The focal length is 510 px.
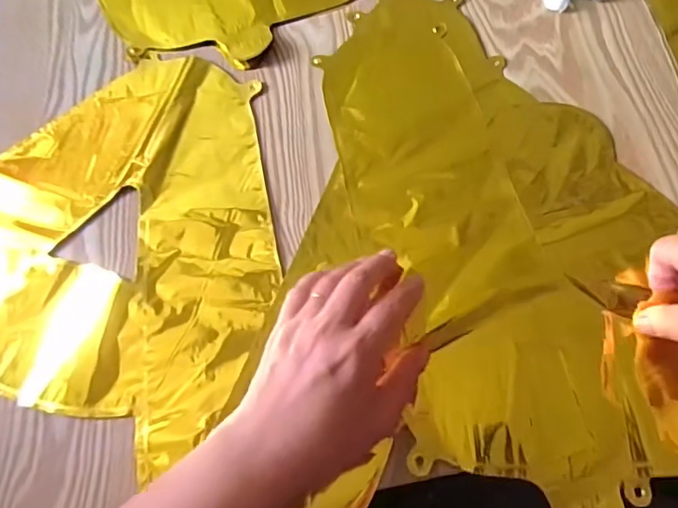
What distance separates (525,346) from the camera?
33.3cm

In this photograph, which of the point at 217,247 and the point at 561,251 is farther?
the point at 217,247

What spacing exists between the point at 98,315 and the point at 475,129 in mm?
312

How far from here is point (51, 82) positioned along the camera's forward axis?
0.495 meters

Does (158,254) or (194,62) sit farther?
(194,62)

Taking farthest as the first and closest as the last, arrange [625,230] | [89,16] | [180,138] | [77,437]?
[89,16]
[180,138]
[77,437]
[625,230]

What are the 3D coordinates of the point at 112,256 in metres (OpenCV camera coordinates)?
(-0.164, -0.002, 0.418)

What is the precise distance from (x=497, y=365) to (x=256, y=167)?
9.39 inches

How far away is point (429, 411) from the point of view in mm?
333

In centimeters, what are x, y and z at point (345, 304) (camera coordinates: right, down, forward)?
(0.7, 2.8, 31.8)

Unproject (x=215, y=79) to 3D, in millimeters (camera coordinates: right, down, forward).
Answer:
(-106, -157, 456)

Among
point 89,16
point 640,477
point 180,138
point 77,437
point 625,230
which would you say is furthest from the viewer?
point 89,16

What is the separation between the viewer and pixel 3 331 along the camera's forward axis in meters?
0.416

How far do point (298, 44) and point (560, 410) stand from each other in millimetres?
367

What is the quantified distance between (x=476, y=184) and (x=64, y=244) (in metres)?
0.323

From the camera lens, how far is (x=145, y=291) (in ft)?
1.325

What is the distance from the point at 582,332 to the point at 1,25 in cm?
58.7

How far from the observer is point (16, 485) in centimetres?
38.3

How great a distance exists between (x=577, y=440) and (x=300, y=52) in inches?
14.80

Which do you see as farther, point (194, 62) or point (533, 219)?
point (194, 62)

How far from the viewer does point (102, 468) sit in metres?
0.374

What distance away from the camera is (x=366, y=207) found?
39.0cm

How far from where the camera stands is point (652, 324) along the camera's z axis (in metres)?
0.304
